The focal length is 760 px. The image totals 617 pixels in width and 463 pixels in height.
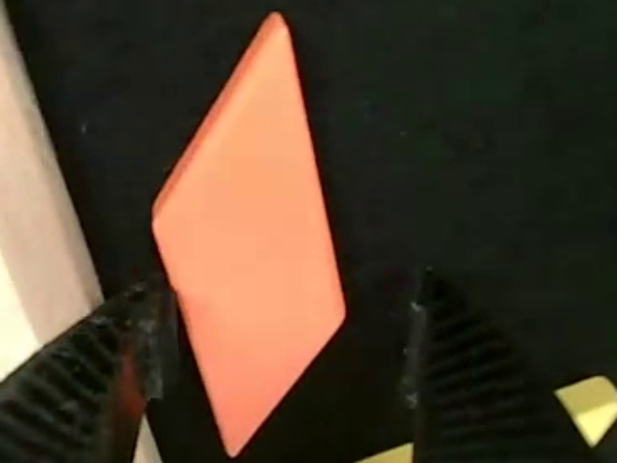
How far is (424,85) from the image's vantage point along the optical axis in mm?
132

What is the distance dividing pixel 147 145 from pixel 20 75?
0.02 metres

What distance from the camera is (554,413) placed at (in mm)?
100

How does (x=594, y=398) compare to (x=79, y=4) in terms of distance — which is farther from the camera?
(x=594, y=398)

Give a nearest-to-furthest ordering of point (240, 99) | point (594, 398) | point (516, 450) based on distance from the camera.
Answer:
point (516, 450) < point (240, 99) < point (594, 398)

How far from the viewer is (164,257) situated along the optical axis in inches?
5.17

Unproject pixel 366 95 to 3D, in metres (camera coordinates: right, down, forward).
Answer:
(0.010, -0.023, 0.131)

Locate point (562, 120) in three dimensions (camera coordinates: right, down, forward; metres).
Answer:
(0.044, -0.020, 0.139)

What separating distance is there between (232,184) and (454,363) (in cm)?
4.6

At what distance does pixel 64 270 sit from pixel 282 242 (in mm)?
38

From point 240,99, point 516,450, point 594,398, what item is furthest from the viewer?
point 594,398

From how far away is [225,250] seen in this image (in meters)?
0.13

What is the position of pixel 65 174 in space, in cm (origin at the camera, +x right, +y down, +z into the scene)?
(-4.2, -1.0, 12.7)

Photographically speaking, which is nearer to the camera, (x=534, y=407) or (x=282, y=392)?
(x=534, y=407)

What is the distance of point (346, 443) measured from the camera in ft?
0.53

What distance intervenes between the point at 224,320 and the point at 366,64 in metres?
0.05

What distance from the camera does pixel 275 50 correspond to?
0.12m

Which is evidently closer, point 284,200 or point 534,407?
point 534,407

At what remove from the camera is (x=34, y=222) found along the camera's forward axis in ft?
0.40

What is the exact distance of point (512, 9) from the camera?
5.07 inches

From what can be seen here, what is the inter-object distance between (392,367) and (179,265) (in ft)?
0.17

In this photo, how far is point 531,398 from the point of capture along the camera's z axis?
0.334 ft
